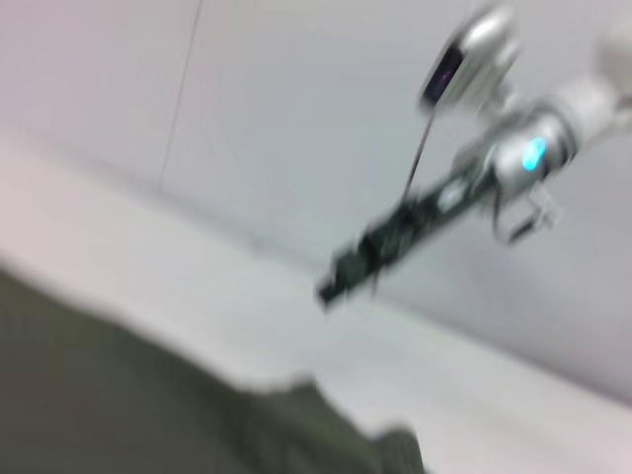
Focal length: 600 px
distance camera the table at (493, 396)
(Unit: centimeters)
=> About 68.6 centimeters from the camera.
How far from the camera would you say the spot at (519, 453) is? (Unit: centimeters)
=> 57.5 centimeters from the camera.
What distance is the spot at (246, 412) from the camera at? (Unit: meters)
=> The spot at (246, 412) sits about 0.493 meters away.
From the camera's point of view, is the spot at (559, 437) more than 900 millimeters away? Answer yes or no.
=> no
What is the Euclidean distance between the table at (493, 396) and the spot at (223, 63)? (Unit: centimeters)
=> 58.0 centimeters
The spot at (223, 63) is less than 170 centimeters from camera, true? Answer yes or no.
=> yes
